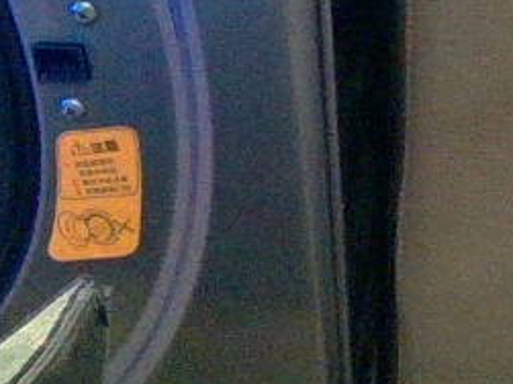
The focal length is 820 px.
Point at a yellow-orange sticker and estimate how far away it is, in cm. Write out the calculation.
Location: (99, 160)
Edge pixels: (58, 192), (140, 196)
Size in the image = √((140 − 58)² + (196 − 192)²) = 82 px
True size ≈ 3.2 cm
Depth = focal length × true size / size in the image = 820 × 3.2 / 82 = 32.0 cm
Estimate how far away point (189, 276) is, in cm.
32.0
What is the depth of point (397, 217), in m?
0.319
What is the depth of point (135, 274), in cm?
32.2
